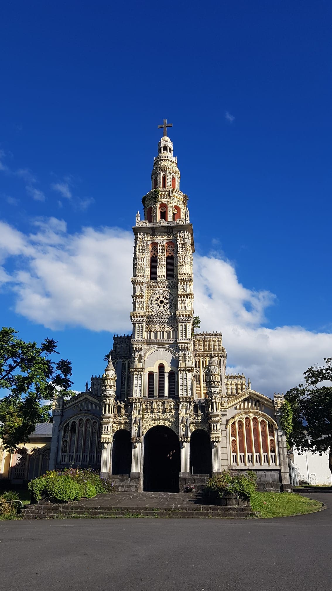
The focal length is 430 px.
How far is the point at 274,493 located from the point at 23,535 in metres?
23.2

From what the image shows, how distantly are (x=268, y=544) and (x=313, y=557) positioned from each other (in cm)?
222

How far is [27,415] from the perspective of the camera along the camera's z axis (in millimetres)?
35781

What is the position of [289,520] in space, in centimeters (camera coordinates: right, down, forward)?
(660, 1202, 2289)

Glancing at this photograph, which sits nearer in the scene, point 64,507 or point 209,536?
point 209,536

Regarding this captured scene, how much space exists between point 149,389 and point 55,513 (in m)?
20.0

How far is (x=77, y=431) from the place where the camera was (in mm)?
42875

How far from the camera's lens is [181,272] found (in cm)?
4797

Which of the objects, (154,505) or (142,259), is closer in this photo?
(154,505)

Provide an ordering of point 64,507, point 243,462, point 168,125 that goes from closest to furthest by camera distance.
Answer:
point 64,507 → point 243,462 → point 168,125

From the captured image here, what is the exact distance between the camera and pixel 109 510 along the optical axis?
2642 centimetres

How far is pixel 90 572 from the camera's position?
12.2 metres

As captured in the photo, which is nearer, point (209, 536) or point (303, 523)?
point (209, 536)

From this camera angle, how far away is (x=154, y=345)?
45.4 metres

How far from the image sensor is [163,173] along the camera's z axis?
56.0 m

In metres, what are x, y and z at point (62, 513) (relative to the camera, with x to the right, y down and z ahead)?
(-6.19, 12.97, 25.53)

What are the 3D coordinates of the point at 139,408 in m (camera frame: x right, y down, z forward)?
(-2.52, 10.64, 40.31)

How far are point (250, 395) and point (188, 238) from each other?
19.6 m

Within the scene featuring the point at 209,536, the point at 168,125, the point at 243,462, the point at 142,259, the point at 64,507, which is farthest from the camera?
the point at 168,125

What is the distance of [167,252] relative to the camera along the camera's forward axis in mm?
50625

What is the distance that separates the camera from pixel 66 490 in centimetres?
2666

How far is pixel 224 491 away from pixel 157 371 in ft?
63.8

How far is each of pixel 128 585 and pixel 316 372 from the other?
39.6 m
